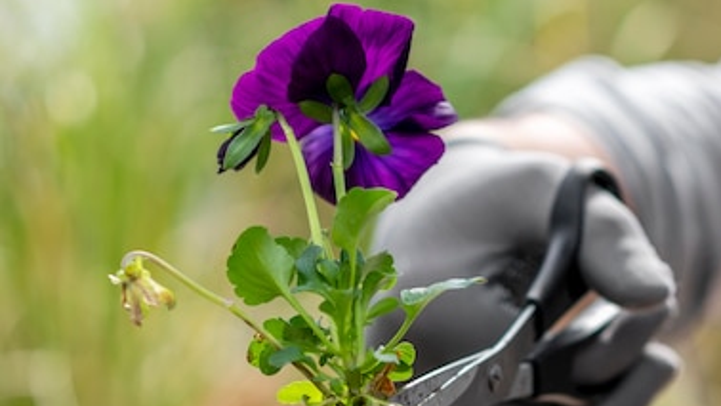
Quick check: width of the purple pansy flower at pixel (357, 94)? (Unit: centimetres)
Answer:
I'd put it at 6.3cm.
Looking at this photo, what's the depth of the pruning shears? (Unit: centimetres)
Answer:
About 90.2cm.
